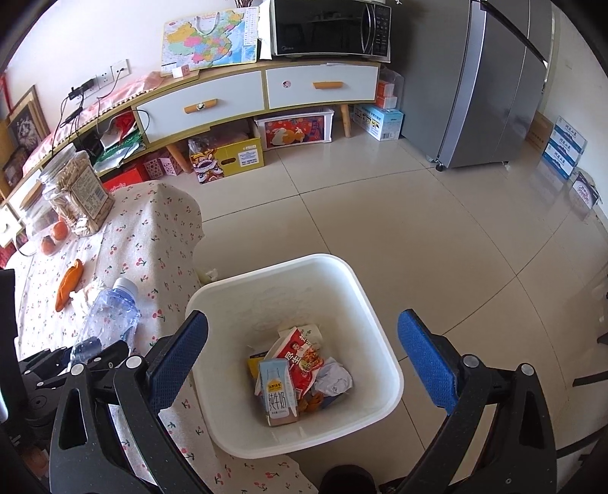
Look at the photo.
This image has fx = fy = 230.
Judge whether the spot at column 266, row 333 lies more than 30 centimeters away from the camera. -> Yes
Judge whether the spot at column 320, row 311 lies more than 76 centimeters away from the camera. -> No
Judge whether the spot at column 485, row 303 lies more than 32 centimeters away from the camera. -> Yes
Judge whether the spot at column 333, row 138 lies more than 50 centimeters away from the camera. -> Yes
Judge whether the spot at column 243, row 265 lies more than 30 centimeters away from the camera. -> Yes
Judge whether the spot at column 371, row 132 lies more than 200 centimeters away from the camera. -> No
